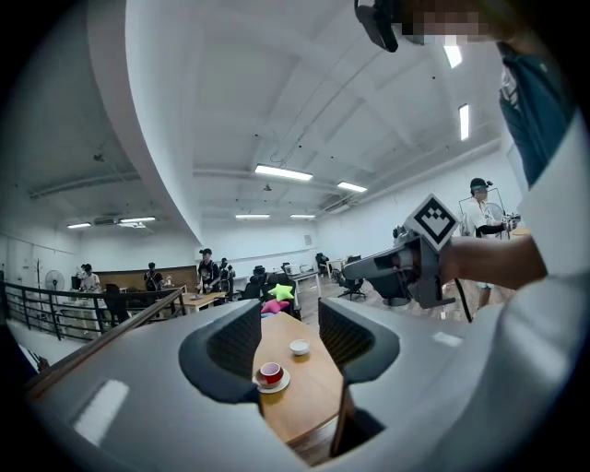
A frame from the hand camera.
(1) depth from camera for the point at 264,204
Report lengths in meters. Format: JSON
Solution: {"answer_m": 5.36}
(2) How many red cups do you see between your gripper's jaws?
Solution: One red cup
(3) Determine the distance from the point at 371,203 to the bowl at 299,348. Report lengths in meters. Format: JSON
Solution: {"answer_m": 5.71}
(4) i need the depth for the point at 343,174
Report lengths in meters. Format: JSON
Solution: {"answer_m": 4.47}
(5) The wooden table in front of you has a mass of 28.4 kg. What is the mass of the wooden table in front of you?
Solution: The wooden table has a mass of 28.4 kg.
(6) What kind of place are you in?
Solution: I am in a large indoor room with white walls and long ceiling lights.
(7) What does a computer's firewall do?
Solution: A firewall monitors network traffic and blocks connections that its rules do not allow.
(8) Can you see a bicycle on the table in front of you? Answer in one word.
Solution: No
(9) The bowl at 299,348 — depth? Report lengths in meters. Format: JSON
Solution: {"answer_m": 0.58}
